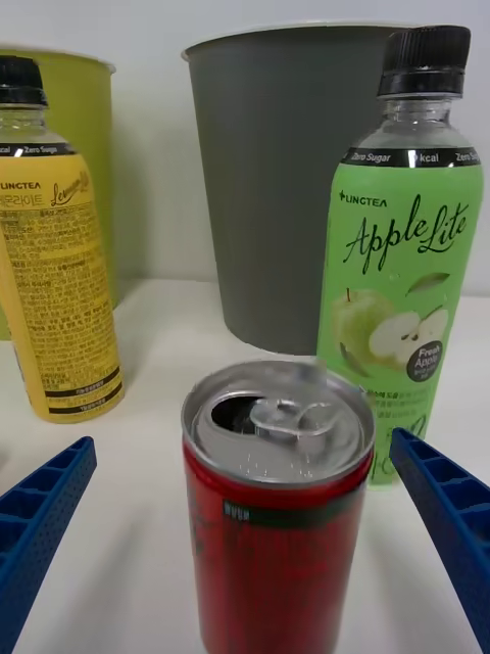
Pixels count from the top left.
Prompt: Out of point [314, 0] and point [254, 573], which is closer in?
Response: Point [254, 573]

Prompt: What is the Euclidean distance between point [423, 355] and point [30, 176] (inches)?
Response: 8 inches

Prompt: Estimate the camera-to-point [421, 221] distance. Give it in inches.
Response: 6 inches

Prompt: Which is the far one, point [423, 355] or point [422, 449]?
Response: Point [423, 355]

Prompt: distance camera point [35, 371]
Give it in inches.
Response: 10 inches

